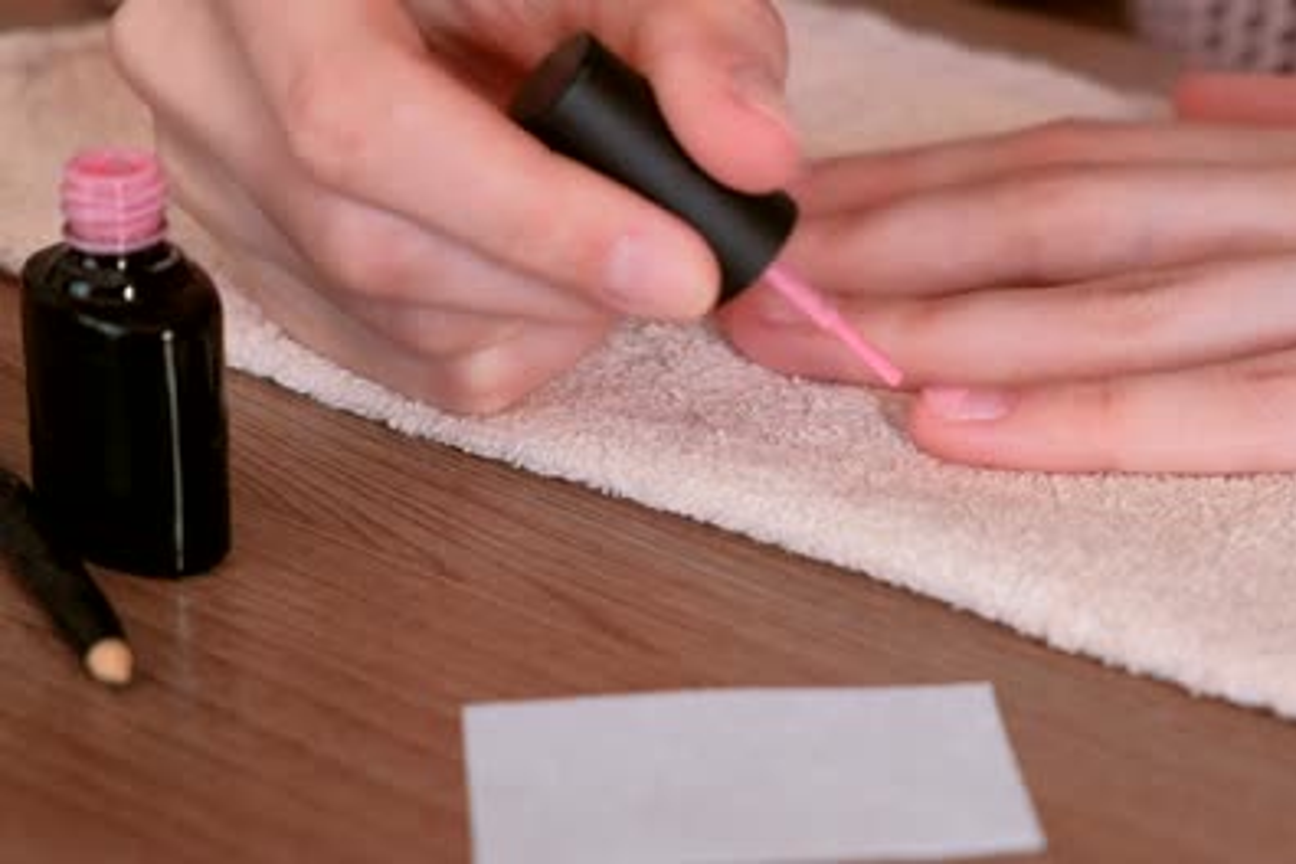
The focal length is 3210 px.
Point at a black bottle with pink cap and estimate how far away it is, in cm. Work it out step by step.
Pixel: (126, 378)
Edges: (103, 148), (148, 574)
Apparent size = sqrt((148 - 103)^2 + (574 - 148)^2) = 428 px
Physical size ≈ 6.0 cm
Distance from the camera = focal length * physical size / apparent size = 3210 * 6.0 / 428 = 45.0 cm
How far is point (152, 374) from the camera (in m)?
0.448
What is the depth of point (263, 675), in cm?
44.6
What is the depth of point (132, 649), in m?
0.449
